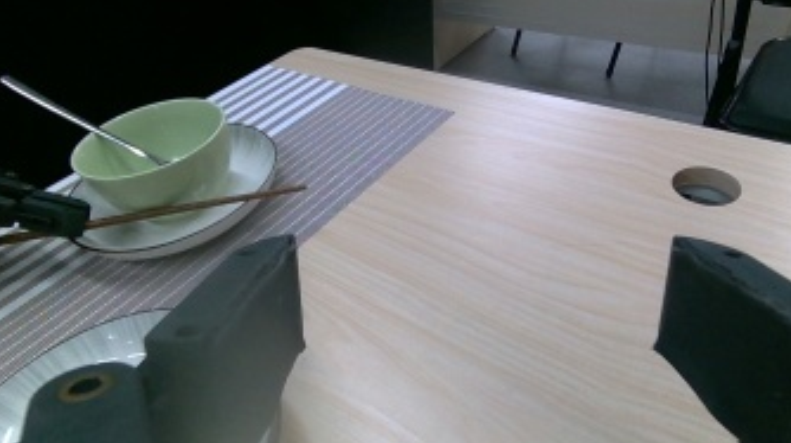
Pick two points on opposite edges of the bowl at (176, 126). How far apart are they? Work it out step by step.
Physical size ≈ 12.2 cm
Edges: (75, 169), (228, 141)
Size in the image = sqrt((228 - 75)^2 + (169 - 141)^2) = 156 px
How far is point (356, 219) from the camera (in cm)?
42.2
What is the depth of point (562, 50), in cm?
210.2
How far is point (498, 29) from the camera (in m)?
2.318
